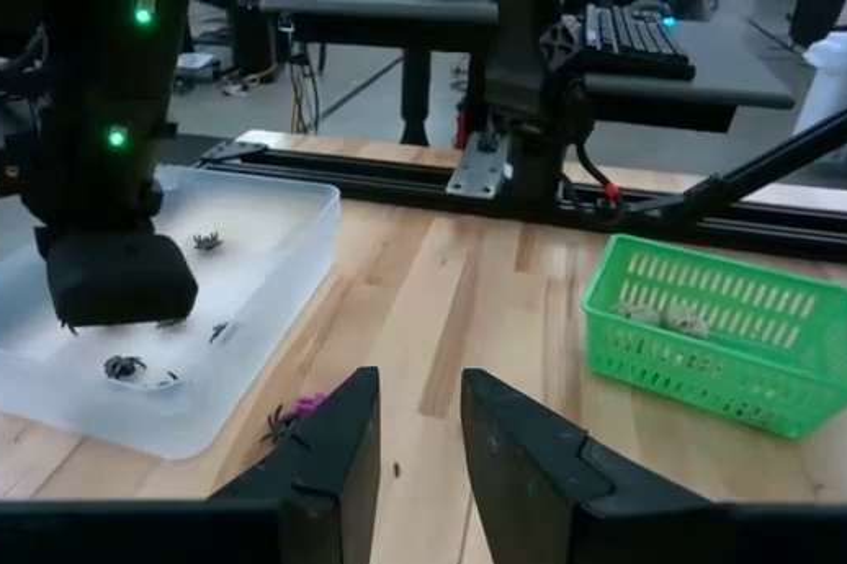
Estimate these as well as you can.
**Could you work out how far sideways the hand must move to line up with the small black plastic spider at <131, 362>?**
That's 7 inches left.

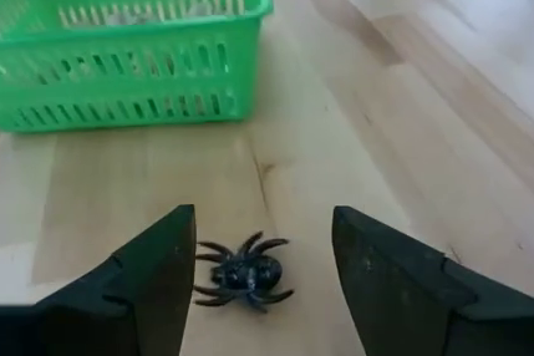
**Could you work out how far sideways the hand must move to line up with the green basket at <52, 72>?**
That's 3 inches left.

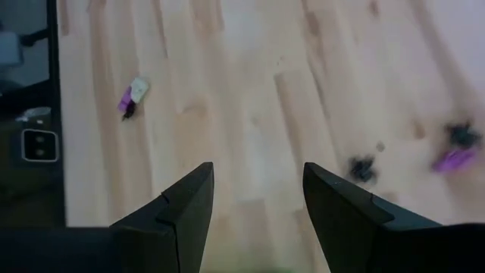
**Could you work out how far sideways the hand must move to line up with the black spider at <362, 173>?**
That's 4 inches right.

